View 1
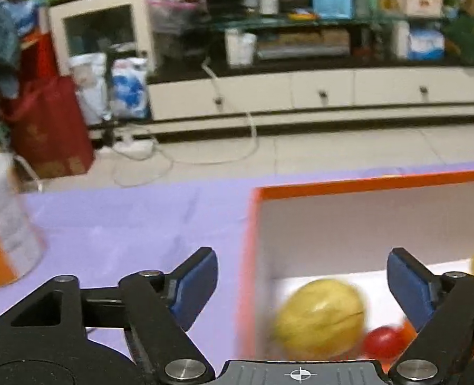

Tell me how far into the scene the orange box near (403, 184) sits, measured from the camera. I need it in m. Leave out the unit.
0.29
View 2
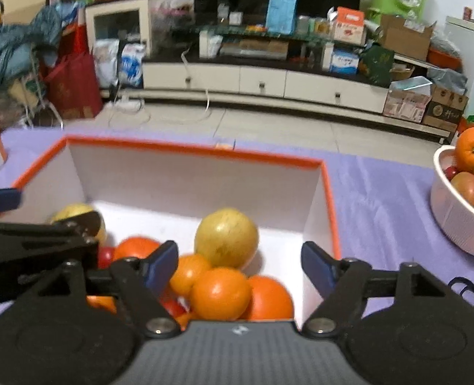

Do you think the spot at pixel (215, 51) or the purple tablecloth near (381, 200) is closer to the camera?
purple tablecloth near (381, 200)
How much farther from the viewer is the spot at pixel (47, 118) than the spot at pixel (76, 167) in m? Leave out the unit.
0.98
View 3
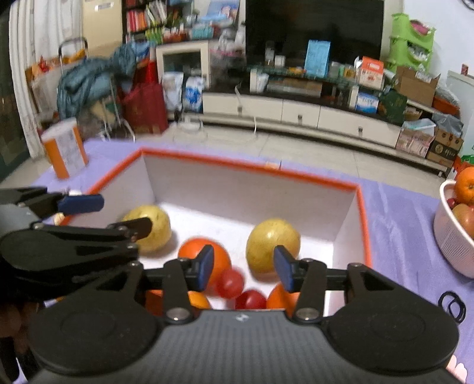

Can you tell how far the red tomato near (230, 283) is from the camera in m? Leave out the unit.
0.19
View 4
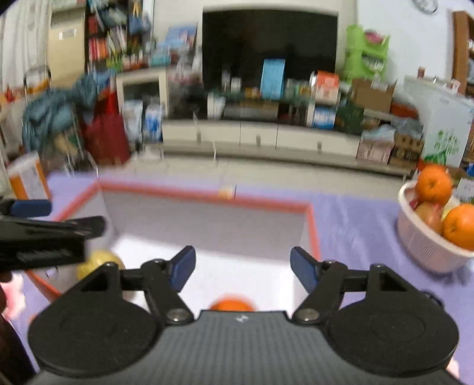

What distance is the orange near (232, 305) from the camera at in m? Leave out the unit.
0.19
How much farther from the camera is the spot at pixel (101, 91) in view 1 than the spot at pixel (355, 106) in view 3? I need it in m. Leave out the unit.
0.39
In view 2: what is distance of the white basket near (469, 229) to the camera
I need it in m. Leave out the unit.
0.25
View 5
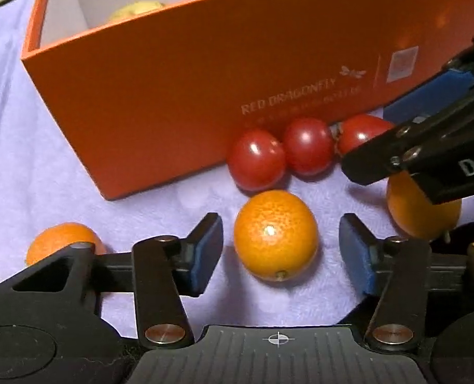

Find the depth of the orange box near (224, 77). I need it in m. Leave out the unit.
0.17
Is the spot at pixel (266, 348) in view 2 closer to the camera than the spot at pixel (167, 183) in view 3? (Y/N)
Y
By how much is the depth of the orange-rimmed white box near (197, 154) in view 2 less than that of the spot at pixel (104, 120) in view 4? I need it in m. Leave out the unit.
0.97
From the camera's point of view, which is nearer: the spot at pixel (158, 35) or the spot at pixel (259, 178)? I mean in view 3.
spot at pixel (259, 178)
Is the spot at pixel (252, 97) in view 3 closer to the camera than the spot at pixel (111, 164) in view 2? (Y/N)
N
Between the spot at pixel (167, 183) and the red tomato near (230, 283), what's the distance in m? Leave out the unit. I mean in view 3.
0.19
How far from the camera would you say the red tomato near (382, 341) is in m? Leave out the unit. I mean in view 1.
0.25
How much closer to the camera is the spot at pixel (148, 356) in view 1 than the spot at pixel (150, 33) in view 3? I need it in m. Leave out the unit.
1.43
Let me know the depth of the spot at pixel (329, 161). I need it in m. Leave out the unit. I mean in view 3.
1.26
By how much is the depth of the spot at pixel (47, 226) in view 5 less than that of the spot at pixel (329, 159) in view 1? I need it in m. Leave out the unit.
1.17
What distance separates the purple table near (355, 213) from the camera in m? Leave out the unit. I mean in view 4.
0.39
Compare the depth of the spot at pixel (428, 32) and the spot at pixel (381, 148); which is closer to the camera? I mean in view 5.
spot at pixel (381, 148)
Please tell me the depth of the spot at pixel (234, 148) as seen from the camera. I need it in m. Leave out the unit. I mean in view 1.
1.54
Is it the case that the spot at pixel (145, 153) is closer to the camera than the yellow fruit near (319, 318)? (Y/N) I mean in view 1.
N
